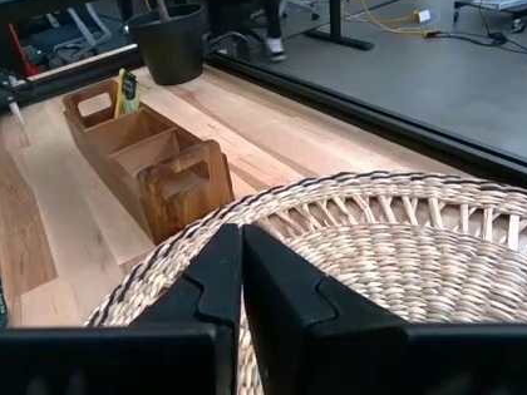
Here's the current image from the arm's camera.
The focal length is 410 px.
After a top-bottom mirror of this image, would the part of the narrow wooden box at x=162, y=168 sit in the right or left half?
left
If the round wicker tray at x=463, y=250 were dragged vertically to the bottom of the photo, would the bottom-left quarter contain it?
no
